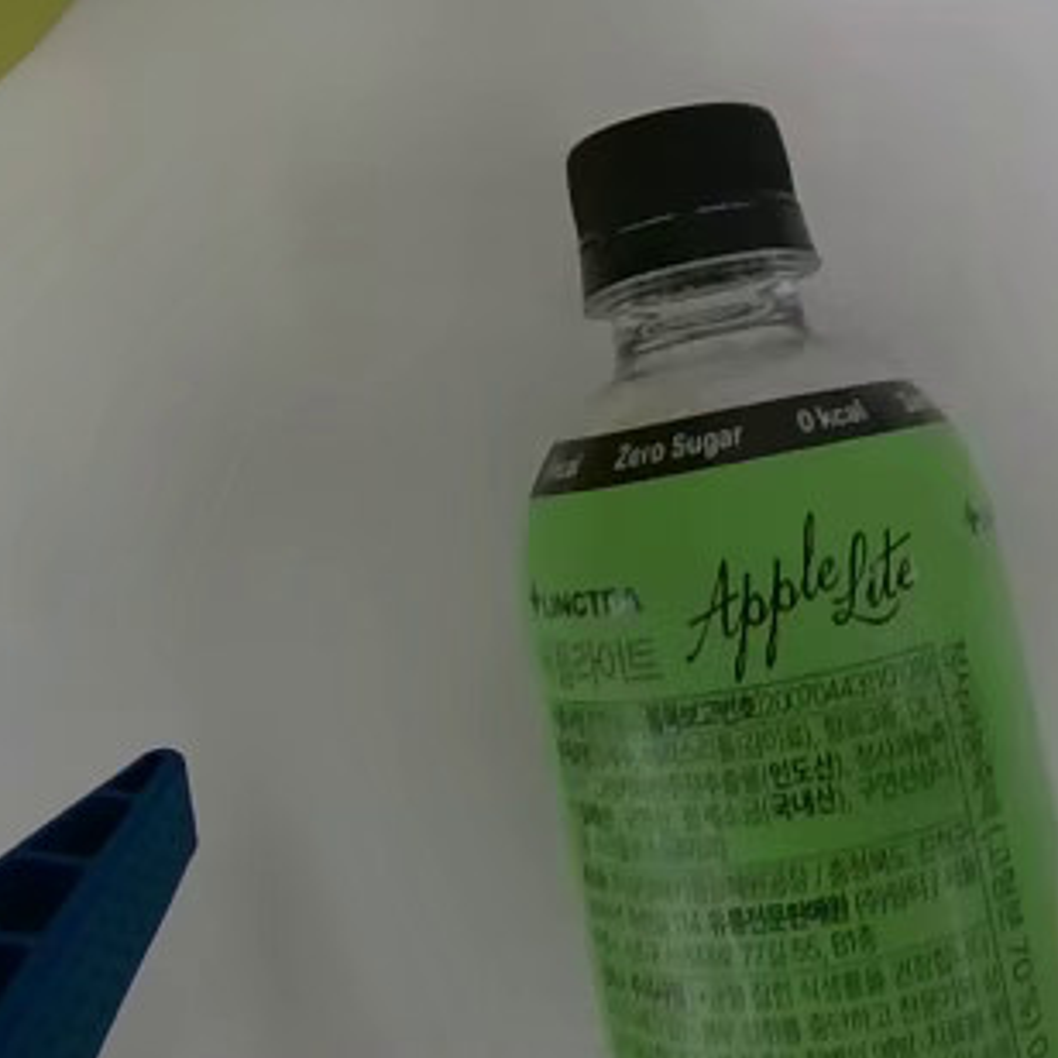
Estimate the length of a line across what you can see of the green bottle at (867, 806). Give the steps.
Actual size ≈ 5.8 cm
Edges: (574, 865), (1046, 771)
Size in pixels = √((1046 − 574)² + (865 − 771)²) = 481 px
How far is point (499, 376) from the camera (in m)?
0.215
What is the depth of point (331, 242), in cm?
21.6
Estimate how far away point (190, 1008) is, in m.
0.206
